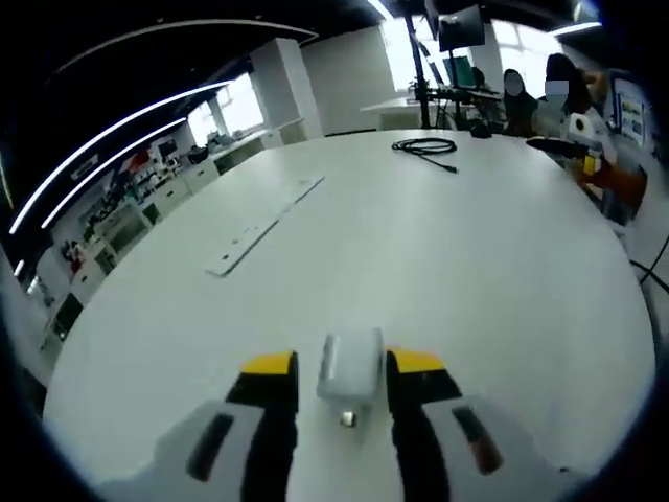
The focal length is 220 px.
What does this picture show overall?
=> A fisheye view from a gripper shows a small white block between its fingers at a white table, with a black cable and a flat white strip farther back in an office-like room.
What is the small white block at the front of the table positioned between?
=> It is between the two black and yellow gripper fingers.
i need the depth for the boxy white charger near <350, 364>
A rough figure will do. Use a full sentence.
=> Looking through the camera, the boxy white charger near <350, 364> is about 4 inches away.
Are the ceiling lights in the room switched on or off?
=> Switched on
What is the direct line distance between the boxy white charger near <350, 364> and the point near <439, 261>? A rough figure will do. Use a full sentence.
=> Taking depth into account, the boxy white charger near <350, 364> and the point near <439, 261> are 6 inches apart.
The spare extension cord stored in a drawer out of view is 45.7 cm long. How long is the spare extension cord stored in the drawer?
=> The spare extension cord is 45.7 cm long.
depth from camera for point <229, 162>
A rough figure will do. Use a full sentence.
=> The distance from the camera to point <229, 162> comes out to 108 inches.
